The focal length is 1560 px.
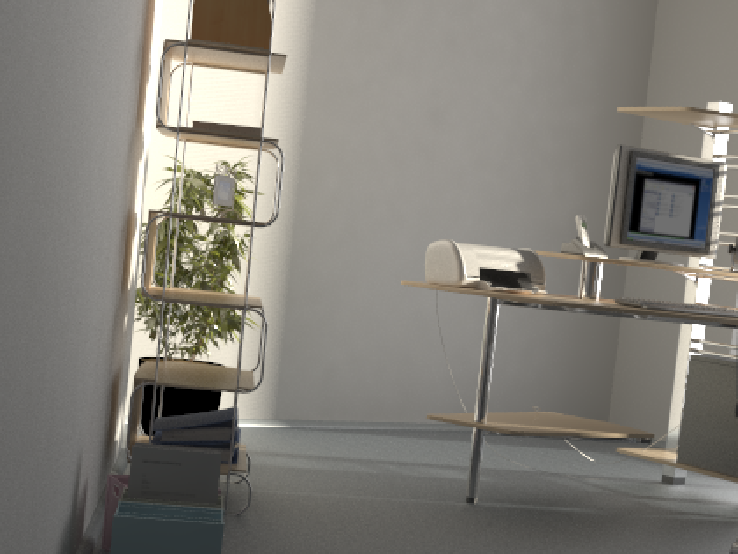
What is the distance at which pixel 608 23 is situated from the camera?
7702mm

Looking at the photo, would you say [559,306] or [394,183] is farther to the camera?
[394,183]

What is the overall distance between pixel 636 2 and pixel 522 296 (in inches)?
121

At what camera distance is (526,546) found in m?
4.64

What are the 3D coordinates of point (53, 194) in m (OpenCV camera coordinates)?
(-0.52, -0.13, 2.64)

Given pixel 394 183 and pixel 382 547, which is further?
pixel 394 183

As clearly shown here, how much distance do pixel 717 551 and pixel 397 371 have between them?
8.46 feet

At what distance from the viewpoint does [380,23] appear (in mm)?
7014

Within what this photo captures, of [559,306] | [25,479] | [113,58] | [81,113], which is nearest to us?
[25,479]

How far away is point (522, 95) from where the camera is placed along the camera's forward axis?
7458 mm

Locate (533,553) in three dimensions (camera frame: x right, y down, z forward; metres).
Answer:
(0.48, 0.81, 4.54)

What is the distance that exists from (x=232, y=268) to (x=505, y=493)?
4.54ft

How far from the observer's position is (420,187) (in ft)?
23.6

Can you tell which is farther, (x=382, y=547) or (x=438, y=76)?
(x=438, y=76)

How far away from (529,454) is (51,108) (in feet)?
14.9

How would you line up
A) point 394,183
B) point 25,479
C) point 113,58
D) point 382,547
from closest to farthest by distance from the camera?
point 25,479 → point 113,58 → point 382,547 → point 394,183

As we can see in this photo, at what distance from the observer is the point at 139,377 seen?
15.5 feet

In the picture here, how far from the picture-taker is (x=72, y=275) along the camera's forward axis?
10.2 feet

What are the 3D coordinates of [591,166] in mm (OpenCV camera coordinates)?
(1103, -549, 7718)

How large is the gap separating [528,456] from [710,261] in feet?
3.87

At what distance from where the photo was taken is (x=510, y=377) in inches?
297

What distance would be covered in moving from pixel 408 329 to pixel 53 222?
460cm

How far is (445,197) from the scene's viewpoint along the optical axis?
23.9ft
